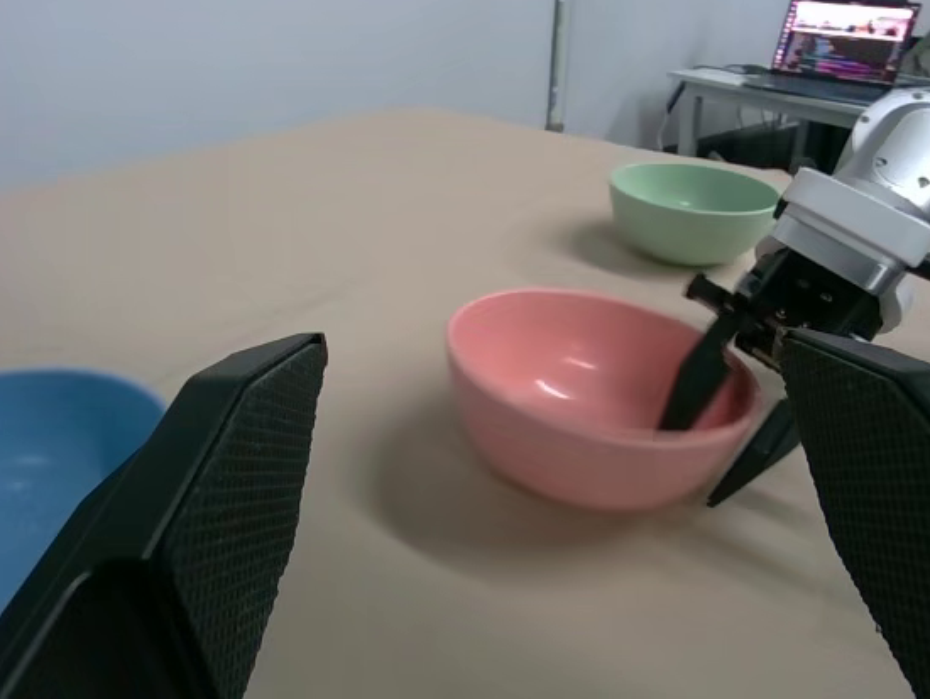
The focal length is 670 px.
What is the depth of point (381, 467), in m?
0.290
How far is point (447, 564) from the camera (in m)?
0.248
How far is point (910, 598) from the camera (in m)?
0.070
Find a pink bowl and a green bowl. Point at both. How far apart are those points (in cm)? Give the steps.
Pink bowl: pixel (563, 373), depth ≈ 33.2 cm
Green bowl: pixel (661, 207), depth ≈ 47.7 cm
Offset in the image plane ≈ 13.3 cm
Depth offset = 47.7 - 33.2 = 14.5 cm
Distance = √(offset in the image plane² + depth offset²) = √(13.3² + 14.5²) = 19.7 cm
